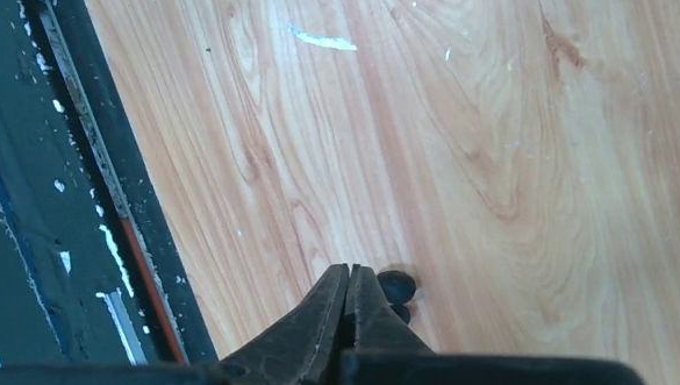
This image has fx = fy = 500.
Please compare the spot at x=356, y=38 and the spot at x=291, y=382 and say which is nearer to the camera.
spot at x=291, y=382

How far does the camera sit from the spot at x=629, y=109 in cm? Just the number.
18.8

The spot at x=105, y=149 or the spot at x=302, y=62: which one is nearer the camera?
spot at x=302, y=62

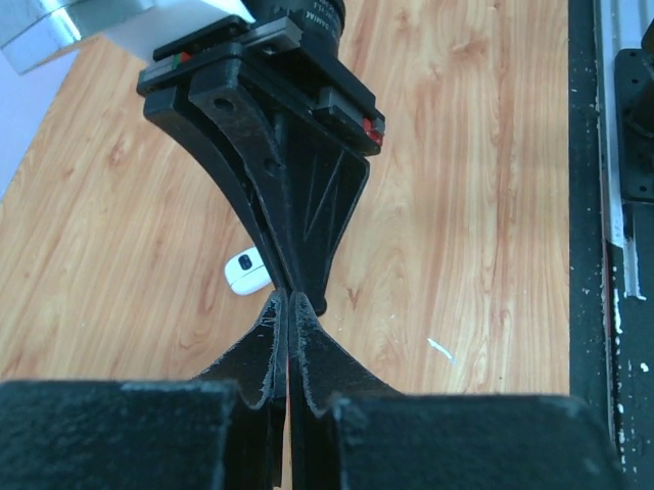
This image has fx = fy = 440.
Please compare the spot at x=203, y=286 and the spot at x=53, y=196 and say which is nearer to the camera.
spot at x=203, y=286

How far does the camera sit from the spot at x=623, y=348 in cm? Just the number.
41.4

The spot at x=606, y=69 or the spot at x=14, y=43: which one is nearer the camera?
spot at x=14, y=43

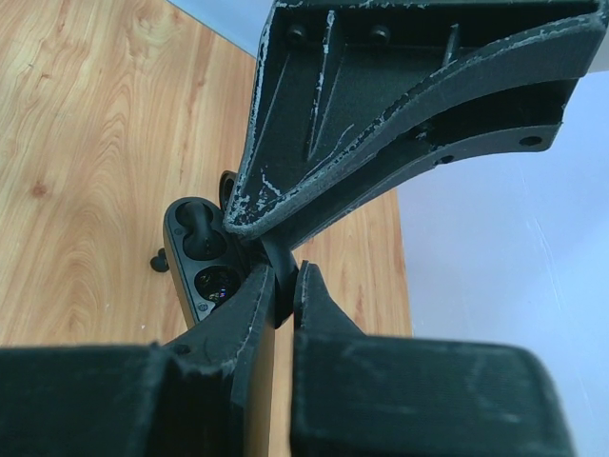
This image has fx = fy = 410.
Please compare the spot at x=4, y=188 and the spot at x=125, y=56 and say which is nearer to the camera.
spot at x=4, y=188

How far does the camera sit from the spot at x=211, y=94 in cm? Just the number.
57.4

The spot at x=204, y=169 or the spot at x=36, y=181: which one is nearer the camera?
spot at x=36, y=181

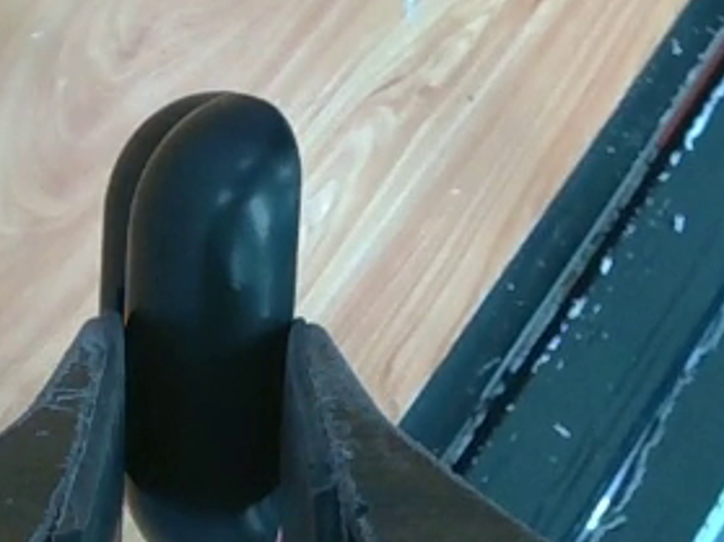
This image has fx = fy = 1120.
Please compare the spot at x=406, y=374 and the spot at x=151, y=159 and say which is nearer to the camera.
spot at x=151, y=159

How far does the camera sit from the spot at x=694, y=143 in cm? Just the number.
51.0

